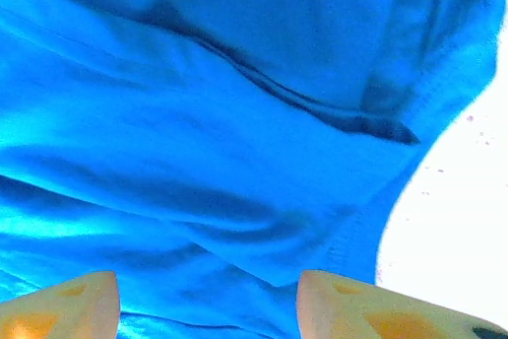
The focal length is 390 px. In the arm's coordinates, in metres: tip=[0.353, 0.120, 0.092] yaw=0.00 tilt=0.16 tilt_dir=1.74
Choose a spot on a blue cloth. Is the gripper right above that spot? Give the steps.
Blue cloth: pixel (202, 118)
Where the gripper would land: (211, 174)
Gap right in the picture ≈ -0.004 m
Gap up in the picture ≈ 0.026 m
Picture right, in the arm's axes = (cos(yaw), sin(yaw)) = (cos(0.00), sin(0.00)) = (1.000, 0.000)
Picture up, in the arm's axes = (-sin(yaw), cos(yaw)) = (0.000, 1.000)
Move = gap right × picture right + gap up × picture up = -0.004 × (1.000, 0.000) + 0.026 × (0.000, 1.000) = (-0.004, 0.026) m
Target = tip + move = (0.353, 0.120) + (-0.004, 0.026) = (0.349, 0.146) m
Distance to move = √((-0.004)² + 0.026²) = 0.026 m
Lined up (within 0.02 m)? 0.026 ≥ 0.02, so no
